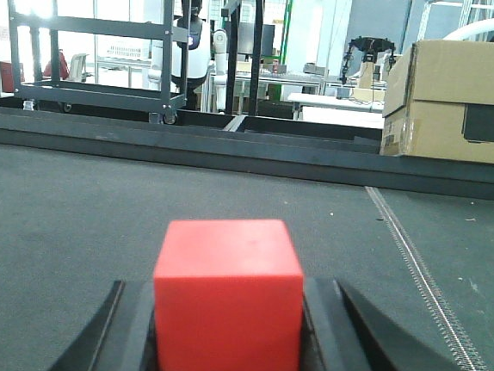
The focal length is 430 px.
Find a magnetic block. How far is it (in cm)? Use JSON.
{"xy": [229, 318], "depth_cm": 9.4}
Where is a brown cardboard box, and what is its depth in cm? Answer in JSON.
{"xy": [439, 95], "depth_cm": 88.8}
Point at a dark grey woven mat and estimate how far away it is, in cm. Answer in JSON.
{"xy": [52, 215], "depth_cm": 70.9}
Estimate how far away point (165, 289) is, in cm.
9.1
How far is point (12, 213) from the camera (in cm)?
70.8
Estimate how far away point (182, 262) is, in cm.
9.5
